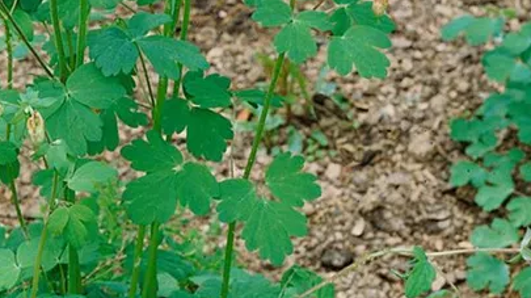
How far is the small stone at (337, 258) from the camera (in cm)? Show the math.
Edges: (318, 258), (355, 258)
Real size: about 10.7 cm
Apparent size = 355 - 318 = 37 px
Focal length: about 1300 px
Depth = focal length * real size / apparent size = 1300 * 10.7 / 37 = 375.9 cm
